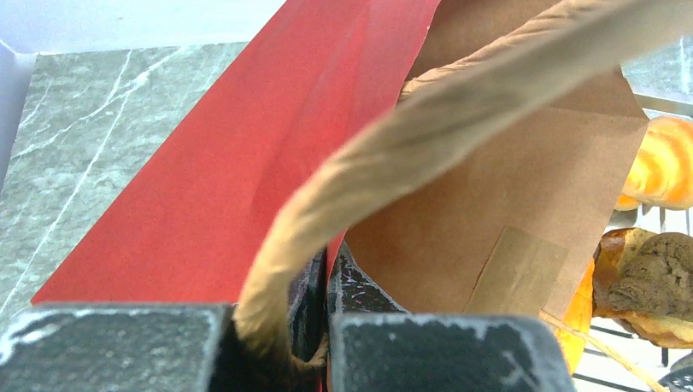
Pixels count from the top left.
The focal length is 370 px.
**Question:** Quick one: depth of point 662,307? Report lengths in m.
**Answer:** The depth is 0.288 m.

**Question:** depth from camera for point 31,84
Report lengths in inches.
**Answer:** Roughly 16.9 in.

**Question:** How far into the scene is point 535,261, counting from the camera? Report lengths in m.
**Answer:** Depth: 0.199 m.

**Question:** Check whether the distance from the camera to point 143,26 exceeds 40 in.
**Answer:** No.

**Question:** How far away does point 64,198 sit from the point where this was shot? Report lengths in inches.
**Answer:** Close to 14.9 in.

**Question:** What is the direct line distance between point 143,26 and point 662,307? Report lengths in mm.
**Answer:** Around 577 mm, point to point.

